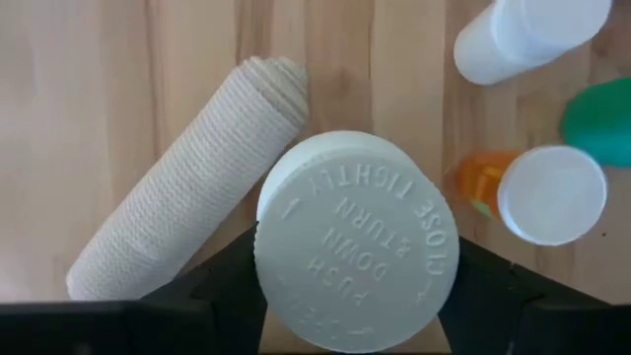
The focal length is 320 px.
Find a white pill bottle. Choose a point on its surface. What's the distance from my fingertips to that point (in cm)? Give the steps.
Where the fingertips would meet: at (347, 236), depth ~ 11.0 cm
White pill bottle: at (356, 242), depth ~ 7.6 cm
Forward = object depth - fingertip depth = 7.6 - 11.0 = -3.4 cm
Right of the fingertips ~ -0.1 cm
Down from the fingertips ~ -0.4 cm
Distance = sqrt(forward**2 + right**2 + down**2) = sqrt((-3.4)**2 + (-0.1)**2 + (-0.4)**2) = 3.4 cm
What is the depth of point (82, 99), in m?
0.195
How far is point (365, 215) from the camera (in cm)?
7.5
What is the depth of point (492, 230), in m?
0.198
